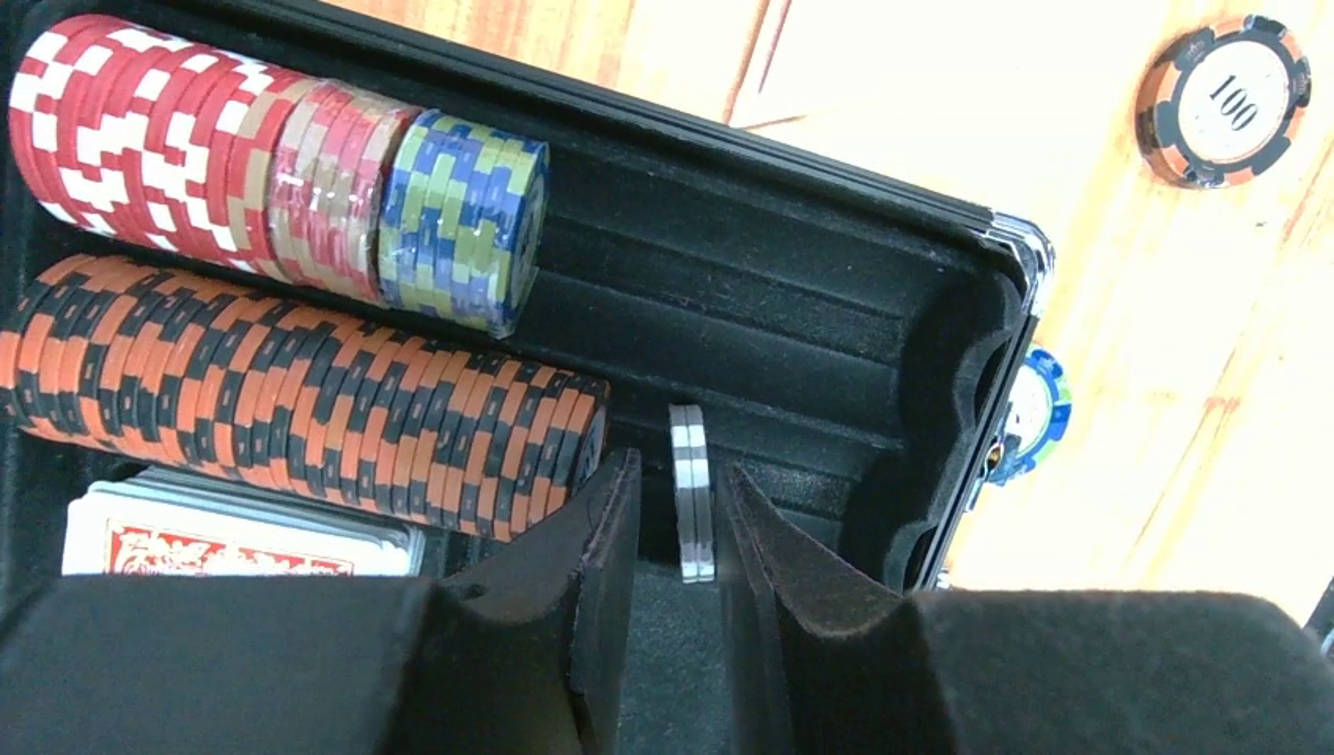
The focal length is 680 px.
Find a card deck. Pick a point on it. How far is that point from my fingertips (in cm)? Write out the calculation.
Where the fingertips would meet: at (675, 469), depth ≈ 14.9 cm
Card deck: at (238, 551), depth ≈ 14.9 cm
Forward = object depth − fingertip depth = 14.9 − 14.9 = 0.0 cm
Right of the fingertips ≈ -9.7 cm
Down from the fingertips ≈ 1.9 cm
Distance = √(forward² + right² + down²) = √(0.0² + (-9.7)² + 1.9²) = 9.9 cm
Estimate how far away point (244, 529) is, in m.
0.148
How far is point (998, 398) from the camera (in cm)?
14.9
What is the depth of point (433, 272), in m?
0.123
